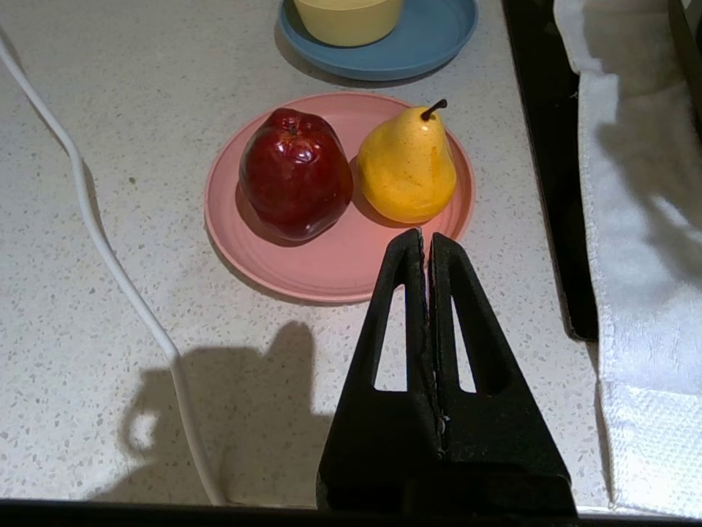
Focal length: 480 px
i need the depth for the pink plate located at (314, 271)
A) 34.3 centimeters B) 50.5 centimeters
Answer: A) 34.3 centimeters
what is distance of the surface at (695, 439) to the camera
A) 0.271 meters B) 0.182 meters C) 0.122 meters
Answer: A) 0.271 meters
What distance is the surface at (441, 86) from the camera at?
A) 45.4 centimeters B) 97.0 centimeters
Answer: A) 45.4 centimeters
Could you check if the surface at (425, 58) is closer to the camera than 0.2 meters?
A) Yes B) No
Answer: B) No
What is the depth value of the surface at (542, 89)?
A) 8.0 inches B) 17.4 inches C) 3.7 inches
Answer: B) 17.4 inches
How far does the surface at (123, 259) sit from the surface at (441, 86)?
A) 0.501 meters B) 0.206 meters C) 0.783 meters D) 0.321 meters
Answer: D) 0.321 meters
